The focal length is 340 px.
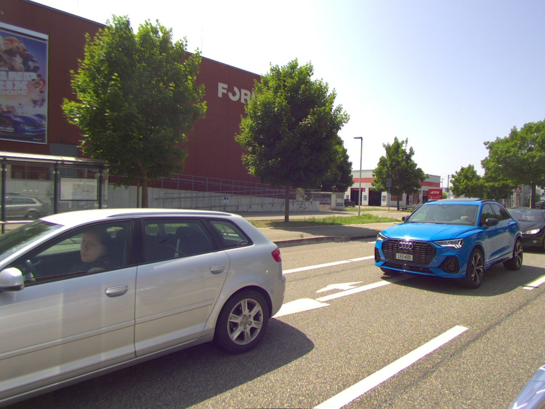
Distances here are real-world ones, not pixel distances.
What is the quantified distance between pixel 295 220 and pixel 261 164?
13.5ft

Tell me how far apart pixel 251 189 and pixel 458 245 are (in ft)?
84.4

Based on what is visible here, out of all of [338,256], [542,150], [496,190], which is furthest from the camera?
[496,190]

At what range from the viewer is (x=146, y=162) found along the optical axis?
1214 cm

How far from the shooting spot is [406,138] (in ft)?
128

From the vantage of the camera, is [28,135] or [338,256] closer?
[338,256]

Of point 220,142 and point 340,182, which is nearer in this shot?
point 220,142

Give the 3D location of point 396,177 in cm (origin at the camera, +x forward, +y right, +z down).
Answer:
(3980, 1479, -311)

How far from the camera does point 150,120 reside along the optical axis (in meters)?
13.1

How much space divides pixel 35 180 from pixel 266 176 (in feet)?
43.6

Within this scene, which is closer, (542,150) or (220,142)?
(220,142)

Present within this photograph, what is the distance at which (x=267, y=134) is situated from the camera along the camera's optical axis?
16.7 meters

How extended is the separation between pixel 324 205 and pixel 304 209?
438cm

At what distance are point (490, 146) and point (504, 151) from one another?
2.33 m

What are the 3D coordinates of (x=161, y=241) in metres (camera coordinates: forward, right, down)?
(3.71, -1.20, 0.39)

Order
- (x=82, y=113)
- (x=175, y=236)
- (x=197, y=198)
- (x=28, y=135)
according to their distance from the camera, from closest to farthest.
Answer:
(x=175, y=236) → (x=82, y=113) → (x=28, y=135) → (x=197, y=198)

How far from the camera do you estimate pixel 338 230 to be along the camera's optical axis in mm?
15533

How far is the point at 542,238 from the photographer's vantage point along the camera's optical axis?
34.1 ft

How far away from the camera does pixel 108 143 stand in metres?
11.1

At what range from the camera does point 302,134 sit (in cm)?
1609

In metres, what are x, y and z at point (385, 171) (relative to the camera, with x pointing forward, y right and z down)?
(39.27, 13.27, -3.69)

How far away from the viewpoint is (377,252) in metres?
6.86

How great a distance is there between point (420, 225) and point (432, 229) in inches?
18.2
